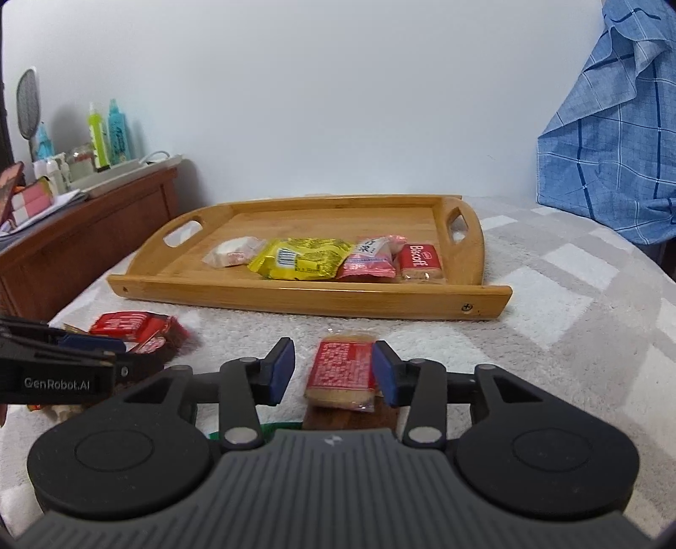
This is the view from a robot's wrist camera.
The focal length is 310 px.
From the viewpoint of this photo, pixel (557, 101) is 474 millimeters away.
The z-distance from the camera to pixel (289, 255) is 273 millimeters.
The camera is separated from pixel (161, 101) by 635 millimeters.
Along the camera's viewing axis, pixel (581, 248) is 305 millimeters out.
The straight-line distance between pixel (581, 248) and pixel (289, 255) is 350 millimeters.
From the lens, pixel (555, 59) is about 427 millimeters away.
